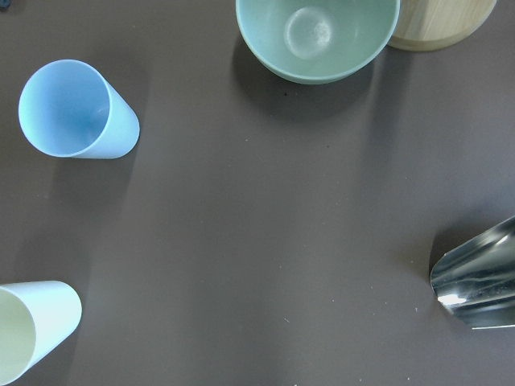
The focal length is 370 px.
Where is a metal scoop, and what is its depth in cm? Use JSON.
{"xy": [479, 281], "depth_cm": 33.4}
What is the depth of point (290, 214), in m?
0.36
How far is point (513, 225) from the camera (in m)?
0.32
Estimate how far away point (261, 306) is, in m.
0.36
